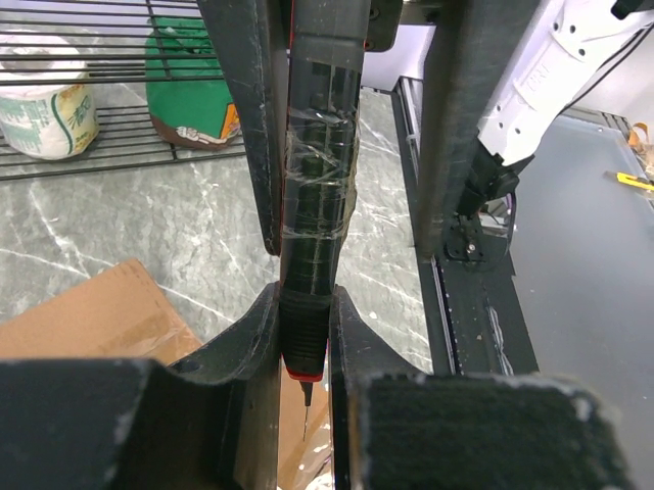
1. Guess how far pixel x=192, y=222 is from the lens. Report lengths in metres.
0.491 metres
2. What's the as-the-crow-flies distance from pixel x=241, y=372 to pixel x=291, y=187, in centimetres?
4.8 centimetres
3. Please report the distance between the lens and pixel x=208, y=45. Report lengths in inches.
18.1 inches
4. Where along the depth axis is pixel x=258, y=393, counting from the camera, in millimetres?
73 millimetres
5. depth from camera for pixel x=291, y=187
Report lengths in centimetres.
10.1 centimetres
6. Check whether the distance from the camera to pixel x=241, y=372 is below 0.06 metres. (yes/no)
No
